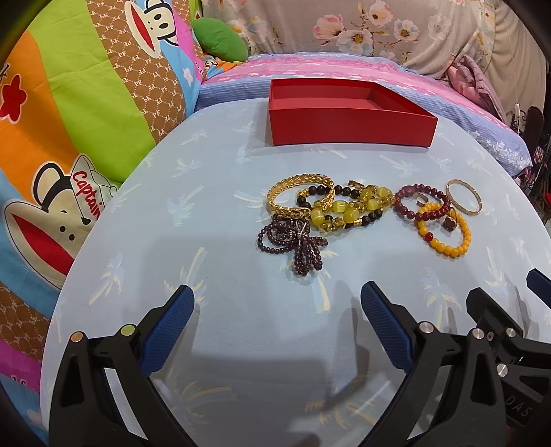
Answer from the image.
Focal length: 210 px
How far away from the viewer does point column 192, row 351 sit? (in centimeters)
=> It's 10.6cm away.
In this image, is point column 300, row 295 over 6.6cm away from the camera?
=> yes
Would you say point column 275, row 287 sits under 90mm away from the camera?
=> no
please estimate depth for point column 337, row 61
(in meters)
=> Depth: 0.769m.
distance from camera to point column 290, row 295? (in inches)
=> 5.1in, roughly.
